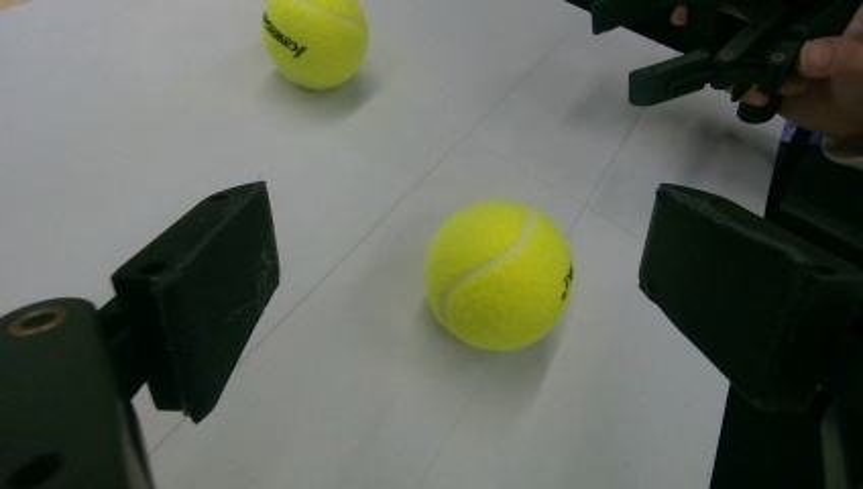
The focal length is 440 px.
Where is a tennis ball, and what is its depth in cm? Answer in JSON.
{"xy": [499, 259], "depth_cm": 17.5}
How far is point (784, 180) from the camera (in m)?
0.38
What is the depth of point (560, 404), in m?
0.21
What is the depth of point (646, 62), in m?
0.40
